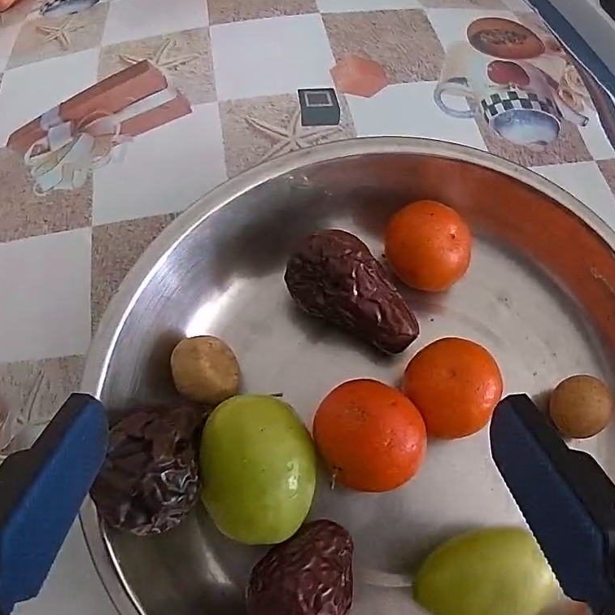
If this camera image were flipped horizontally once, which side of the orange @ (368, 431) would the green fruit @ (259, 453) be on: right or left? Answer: right
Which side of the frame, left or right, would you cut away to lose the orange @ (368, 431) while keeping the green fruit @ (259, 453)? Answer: right
